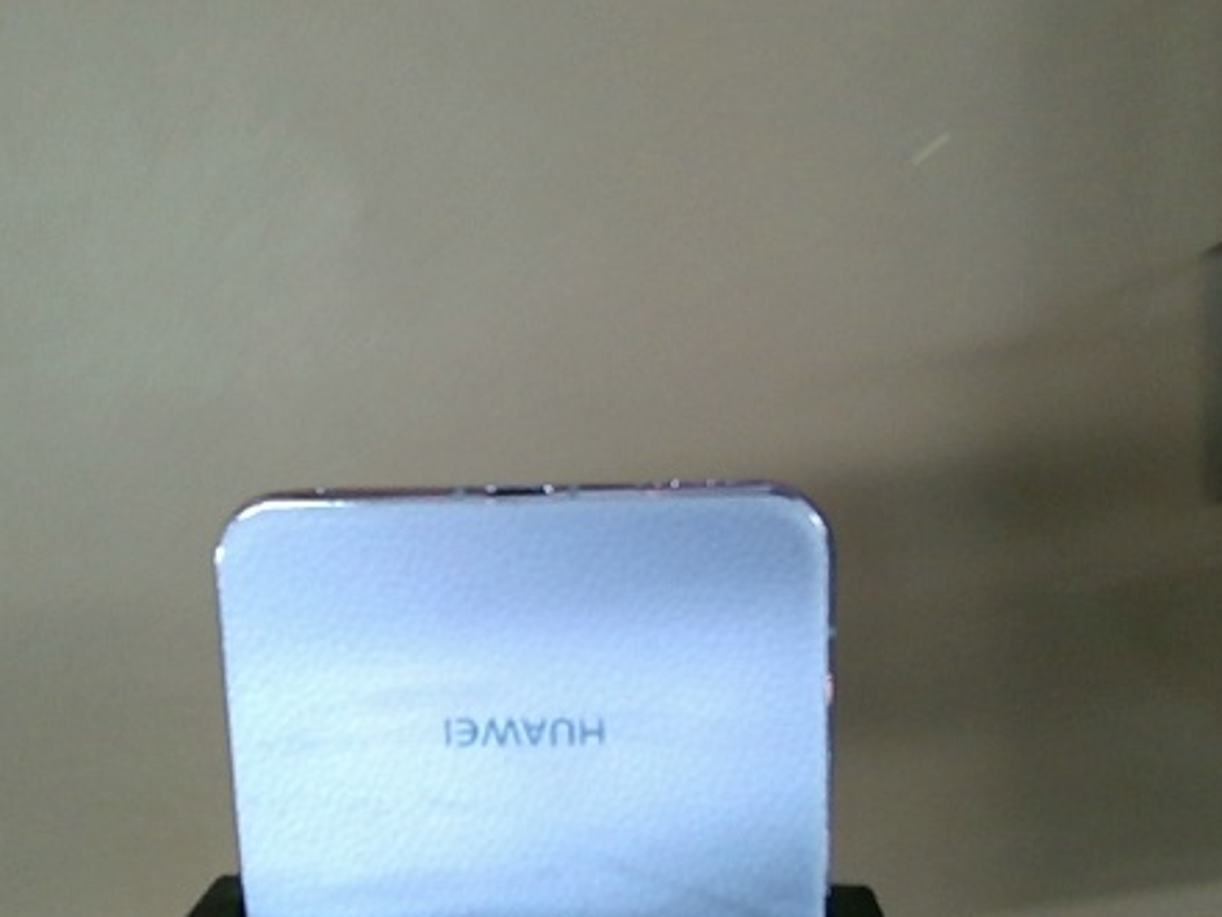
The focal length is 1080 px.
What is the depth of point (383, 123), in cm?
34.8
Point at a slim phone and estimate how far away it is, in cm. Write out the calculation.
Location: (527, 710)
Endpoints: (238, 815), (828, 805)
Apparent span = sqrt((828 - 238)**2 + (815 - 805)**2) = 590 px
Real span ~ 7.5 cm
Depth = focal length * real span / apparent span = 1080 * 7.5 / 590 = 13.7 cm
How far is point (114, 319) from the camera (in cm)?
35.4
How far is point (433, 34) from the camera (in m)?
0.34
